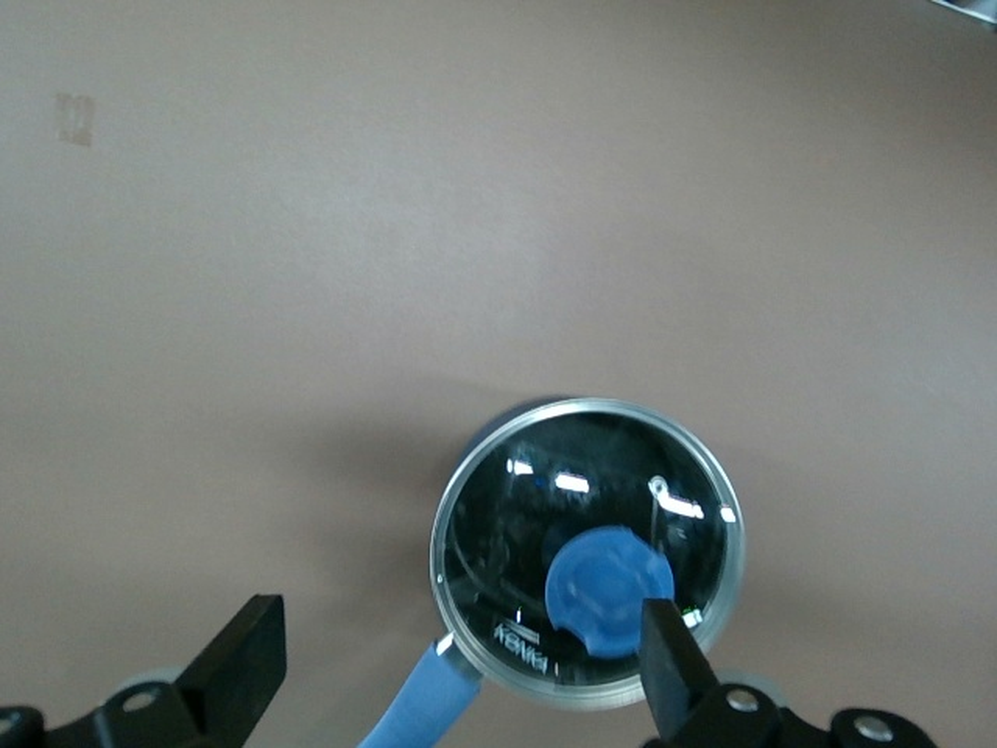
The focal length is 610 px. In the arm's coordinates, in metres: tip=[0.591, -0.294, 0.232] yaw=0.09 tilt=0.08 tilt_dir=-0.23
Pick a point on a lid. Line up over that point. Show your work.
Lid: at (600, 482)
Spot straight below the gripper: (461, 467)
Error right in the picture ≈ 0.087 m
Error up in the picture ≈ -0.027 m
Picture right, in the arm's axes = (cos(yaw), sin(yaw)) = (cos(0.09), sin(0.09)) = (0.996, 0.090)
Picture up, in the arm's axes = (-sin(yaw), cos(yaw)) = (-0.090, 0.996)
Move = error right · picture right + error up · picture up = 0.087 · (0.996, 0.090) + (-0.027) · (-0.090, 0.996) = (0.089, -0.019) m
Target = tip + move = (0.591, -0.294) + (0.089, -0.019) = (0.680, -0.313) m
Length of the move = √(0.089² + (-0.019)²) = 0.091 m
Lined up before moving (within 0.02 m)? 0.091 ≥ 0.02, so no
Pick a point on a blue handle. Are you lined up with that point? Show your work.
Blue handle: at (438, 692)
Spot straight below the gripper: (461, 467)
Error right in the picture ≈ -0.016 m
Error up in the picture ≈ -0.126 m
Picture right, in the arm's axes = (cos(yaw), sin(yaw)) = (cos(0.09), sin(0.09)) = (0.996, 0.090)
Picture up, in the arm's axes = (-sin(yaw), cos(yaw)) = (-0.090, 0.996)
Move = error right · picture right + error up · picture up = -0.016 · (0.996, 0.090) + (-0.126) · (-0.090, 0.996) = (-0.005, -0.127) m
Target = tip + move = (0.591, -0.294) + (-0.005, -0.127) = (0.586, -0.421) m
Length of the move = √((-0.005)² + (-0.127)²) = 0.127 m
Lined up (within 0.02 m)? 0.127 ≥ 0.02, so no
